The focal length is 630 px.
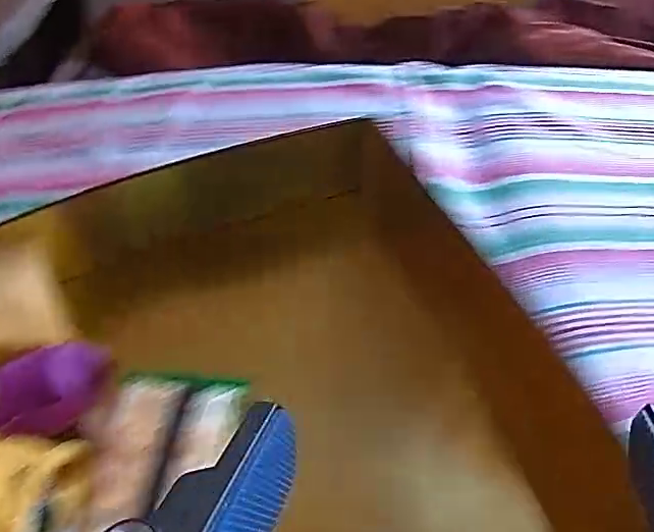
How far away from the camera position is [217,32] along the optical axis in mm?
566

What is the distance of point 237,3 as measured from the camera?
583mm

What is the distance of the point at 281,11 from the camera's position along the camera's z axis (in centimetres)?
56.1

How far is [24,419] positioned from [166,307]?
0.102 metres

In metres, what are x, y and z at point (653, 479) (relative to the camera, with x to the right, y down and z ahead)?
(0.052, 0.036, 0.089)

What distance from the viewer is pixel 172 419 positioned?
24.6cm

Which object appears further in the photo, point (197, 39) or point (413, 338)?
point (197, 39)

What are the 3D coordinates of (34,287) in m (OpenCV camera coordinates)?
(-0.147, 0.012, 0.287)

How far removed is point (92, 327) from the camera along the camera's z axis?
12.28 inches

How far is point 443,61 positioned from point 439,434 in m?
0.338

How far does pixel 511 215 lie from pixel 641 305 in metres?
0.095

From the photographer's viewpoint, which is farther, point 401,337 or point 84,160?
point 84,160

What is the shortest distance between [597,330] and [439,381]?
8.5 centimetres

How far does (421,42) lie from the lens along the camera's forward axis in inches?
19.59

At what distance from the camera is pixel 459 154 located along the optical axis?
1.322 feet

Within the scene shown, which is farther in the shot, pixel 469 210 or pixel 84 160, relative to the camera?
pixel 84 160

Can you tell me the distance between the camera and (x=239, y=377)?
28.7 cm

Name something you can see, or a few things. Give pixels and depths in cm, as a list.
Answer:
- gold box [435, 307]: 30.4 cm
- purple wrapper [53, 373]: 25.1 cm
